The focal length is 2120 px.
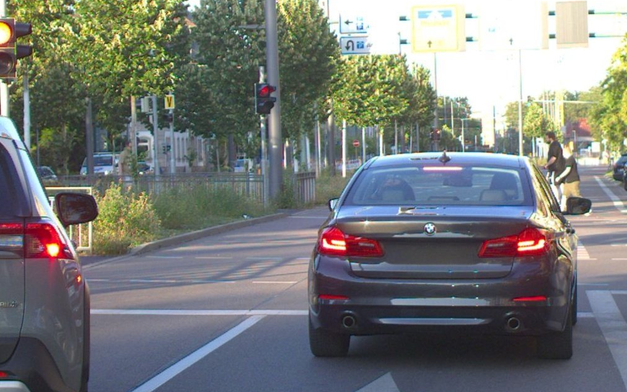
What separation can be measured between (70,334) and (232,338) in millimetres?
8193

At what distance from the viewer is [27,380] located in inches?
319

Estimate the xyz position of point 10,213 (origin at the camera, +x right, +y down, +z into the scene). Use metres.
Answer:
(-1.19, 0.07, 8.34)

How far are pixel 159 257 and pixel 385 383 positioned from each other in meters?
14.2

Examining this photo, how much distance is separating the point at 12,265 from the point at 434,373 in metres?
5.98

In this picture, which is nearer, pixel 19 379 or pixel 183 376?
pixel 19 379

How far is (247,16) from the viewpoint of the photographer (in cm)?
6141

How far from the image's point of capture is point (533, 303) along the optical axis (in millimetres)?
14031

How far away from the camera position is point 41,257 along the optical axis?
27.5ft

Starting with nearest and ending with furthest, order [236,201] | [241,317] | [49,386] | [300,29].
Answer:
[49,386] < [241,317] < [236,201] < [300,29]

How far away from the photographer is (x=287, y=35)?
61254 millimetres

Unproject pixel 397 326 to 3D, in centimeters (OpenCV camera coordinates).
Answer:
(57, 88, 1429)

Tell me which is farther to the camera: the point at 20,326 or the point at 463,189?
the point at 463,189

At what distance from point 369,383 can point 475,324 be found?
36.8 inches

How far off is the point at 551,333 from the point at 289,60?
47033 mm

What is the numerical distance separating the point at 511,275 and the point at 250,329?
3649 mm

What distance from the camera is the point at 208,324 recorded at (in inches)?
699

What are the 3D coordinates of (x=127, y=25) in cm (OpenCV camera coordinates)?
(-390, -356, 4457)

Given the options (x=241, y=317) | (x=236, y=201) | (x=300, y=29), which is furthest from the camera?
(x=300, y=29)

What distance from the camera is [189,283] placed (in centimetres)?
2272

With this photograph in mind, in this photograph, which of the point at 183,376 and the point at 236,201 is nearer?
the point at 183,376

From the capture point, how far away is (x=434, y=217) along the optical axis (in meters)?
14.2

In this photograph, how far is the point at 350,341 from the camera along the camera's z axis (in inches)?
592
